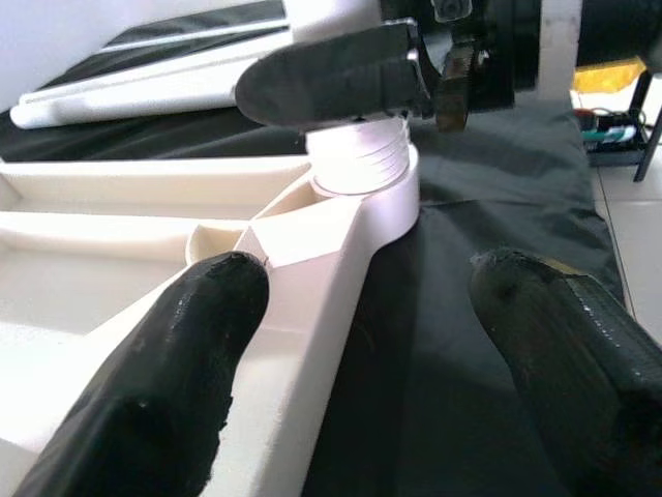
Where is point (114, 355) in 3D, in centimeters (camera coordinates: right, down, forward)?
(-3.3, 1.6, 6.3)

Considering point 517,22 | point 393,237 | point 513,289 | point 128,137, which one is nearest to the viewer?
point 513,289

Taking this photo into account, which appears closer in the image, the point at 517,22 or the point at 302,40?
the point at 517,22

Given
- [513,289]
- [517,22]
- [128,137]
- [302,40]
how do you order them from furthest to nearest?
[128,137], [302,40], [517,22], [513,289]

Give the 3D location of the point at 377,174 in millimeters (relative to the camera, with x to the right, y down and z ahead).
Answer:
(18, -33, 186)

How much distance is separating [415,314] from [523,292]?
106mm

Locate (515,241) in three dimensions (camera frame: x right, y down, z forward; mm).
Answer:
(85, -3, 198)

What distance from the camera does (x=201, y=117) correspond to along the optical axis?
343 millimetres

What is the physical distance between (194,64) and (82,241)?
0.676 feet

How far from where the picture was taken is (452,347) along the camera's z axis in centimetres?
16.8

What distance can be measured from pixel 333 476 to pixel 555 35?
156mm

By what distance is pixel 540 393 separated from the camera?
0.247 feet

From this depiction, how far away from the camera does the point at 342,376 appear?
0.562ft

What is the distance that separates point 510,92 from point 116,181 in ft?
0.74

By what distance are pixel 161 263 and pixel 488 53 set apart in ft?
0.57

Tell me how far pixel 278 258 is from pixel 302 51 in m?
0.09

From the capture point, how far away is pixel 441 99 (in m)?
0.12

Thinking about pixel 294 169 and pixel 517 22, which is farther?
pixel 294 169

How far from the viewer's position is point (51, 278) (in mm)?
234

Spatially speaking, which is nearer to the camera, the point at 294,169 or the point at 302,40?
the point at 302,40

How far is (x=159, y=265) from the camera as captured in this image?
0.702 feet

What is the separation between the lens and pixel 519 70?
12.8cm

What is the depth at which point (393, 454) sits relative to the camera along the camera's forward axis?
145 mm
